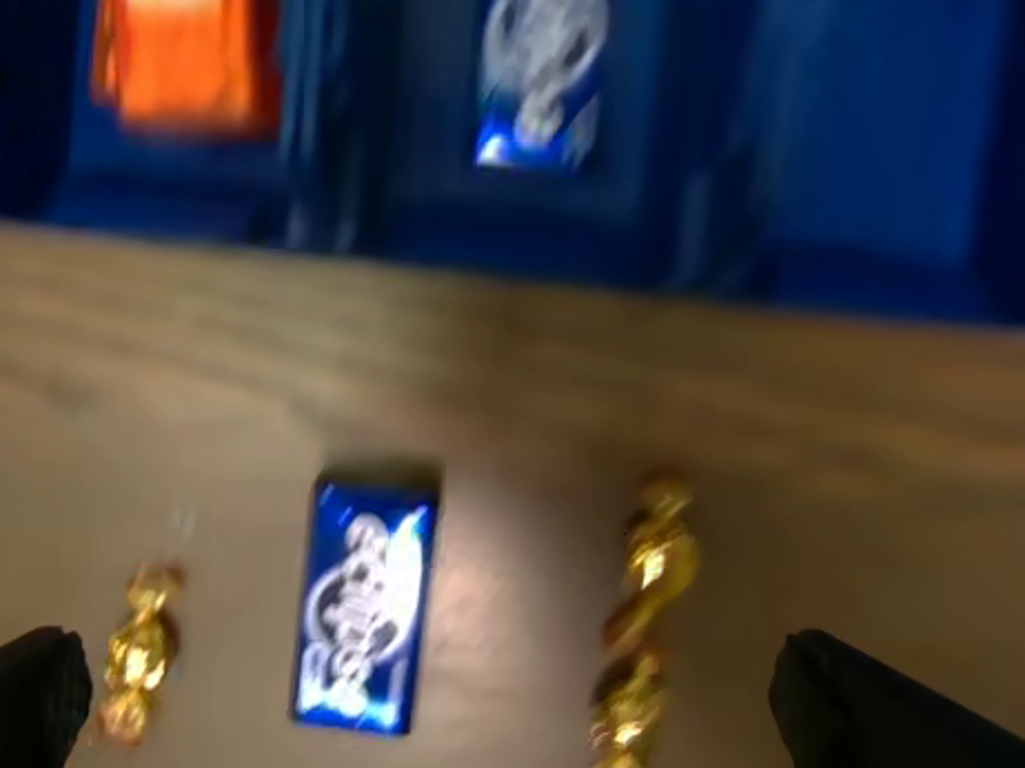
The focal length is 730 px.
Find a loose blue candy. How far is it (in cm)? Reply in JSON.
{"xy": [362, 600], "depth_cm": 22.0}
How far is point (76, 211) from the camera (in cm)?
20.9
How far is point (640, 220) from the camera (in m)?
0.221
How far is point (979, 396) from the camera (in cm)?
23.7
